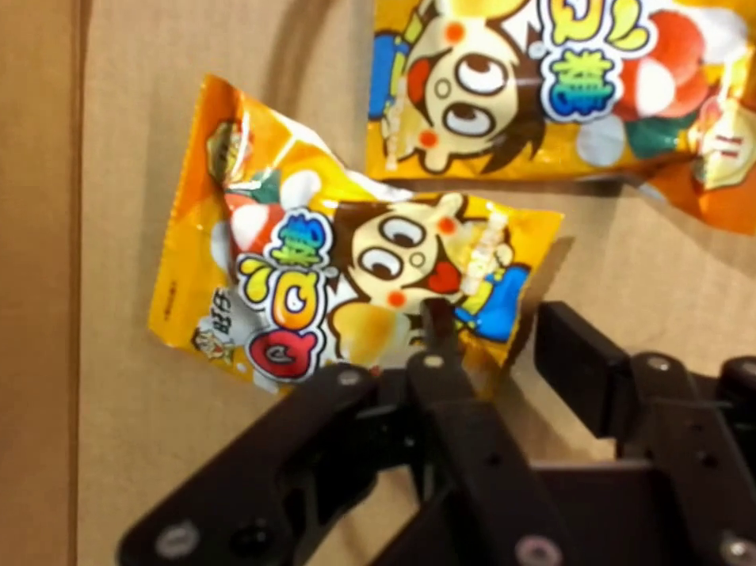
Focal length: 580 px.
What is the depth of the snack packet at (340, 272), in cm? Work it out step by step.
Actual span: about 10.8 cm
Endpoints: (173, 206), (511, 341)
Span in pixels = sqrt((511 - 173)^2 + (341 - 206)^2) = 364 px
Distance from the camera = focal length * actual span / span in pixels = 580 * 10.8 / 364 = 17.2 cm
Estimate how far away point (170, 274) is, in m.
0.183
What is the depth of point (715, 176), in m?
0.144
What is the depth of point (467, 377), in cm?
12.1
